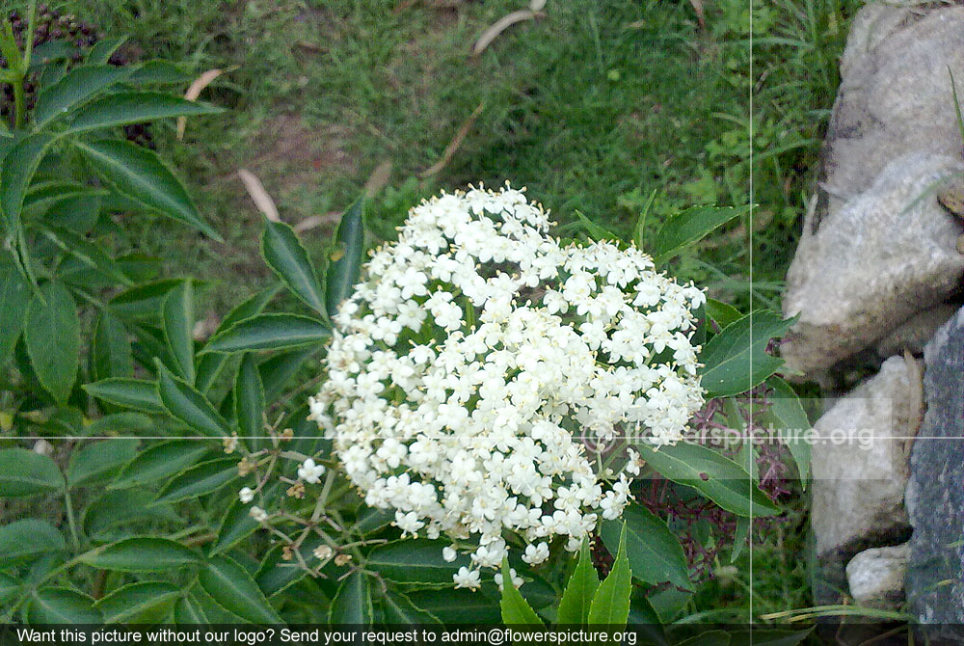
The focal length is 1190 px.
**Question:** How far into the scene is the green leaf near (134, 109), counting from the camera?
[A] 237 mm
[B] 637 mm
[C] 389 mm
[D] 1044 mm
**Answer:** B

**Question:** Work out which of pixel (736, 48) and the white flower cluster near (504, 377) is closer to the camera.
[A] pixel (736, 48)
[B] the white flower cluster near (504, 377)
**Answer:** B

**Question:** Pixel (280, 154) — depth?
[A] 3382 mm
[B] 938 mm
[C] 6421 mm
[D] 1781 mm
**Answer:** B

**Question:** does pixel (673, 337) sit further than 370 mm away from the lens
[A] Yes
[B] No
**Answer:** A

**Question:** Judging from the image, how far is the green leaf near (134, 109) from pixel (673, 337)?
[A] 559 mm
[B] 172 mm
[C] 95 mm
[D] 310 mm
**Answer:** D

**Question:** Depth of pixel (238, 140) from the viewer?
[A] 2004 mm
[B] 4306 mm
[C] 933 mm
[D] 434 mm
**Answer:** C

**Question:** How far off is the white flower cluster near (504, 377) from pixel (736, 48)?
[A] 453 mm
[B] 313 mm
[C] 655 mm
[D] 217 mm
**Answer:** A

